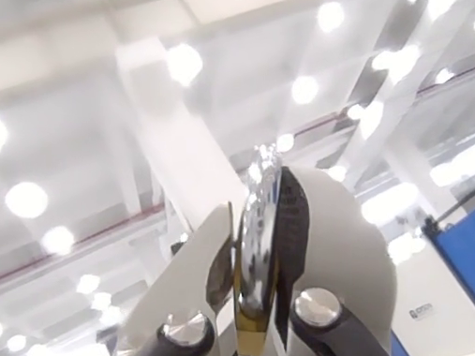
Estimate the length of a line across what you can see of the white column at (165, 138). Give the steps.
Real size ≈ 48.1 cm
Opposite edges: (142, 151), (200, 119)
Apparent size = √((200 − 142)² + (151 − 119)²) = 66 px
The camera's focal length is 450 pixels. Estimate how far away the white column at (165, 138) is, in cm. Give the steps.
Depth = focal length × real size ÷ apparent size = 450 × 48.1 ÷ 66 = 328.0 cm
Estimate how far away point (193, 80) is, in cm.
448.3
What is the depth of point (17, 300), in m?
6.307
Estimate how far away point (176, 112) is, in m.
3.281
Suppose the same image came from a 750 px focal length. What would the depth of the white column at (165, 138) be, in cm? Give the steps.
Depth = focal length × real size ÷ apparent size = 750 × 48.1 ÷ 66 = 546.6 cm
